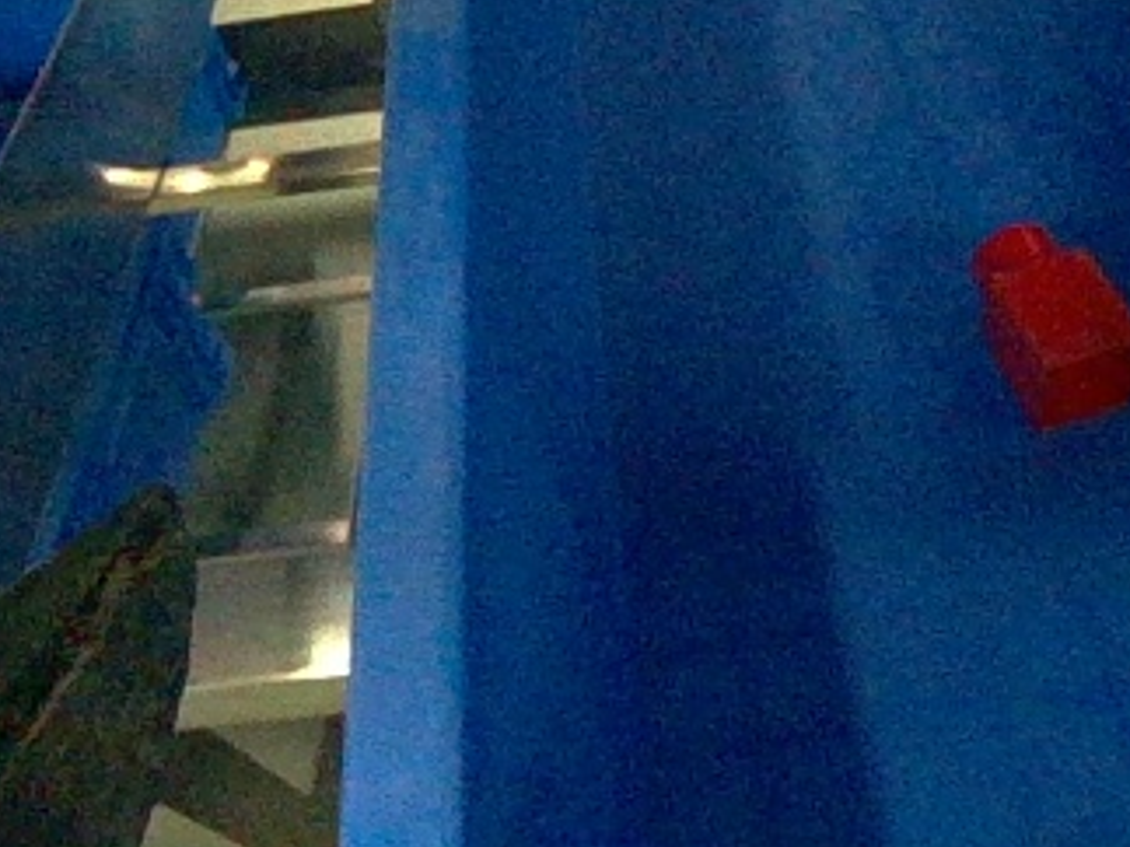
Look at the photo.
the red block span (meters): 0.06
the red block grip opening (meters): 0.04
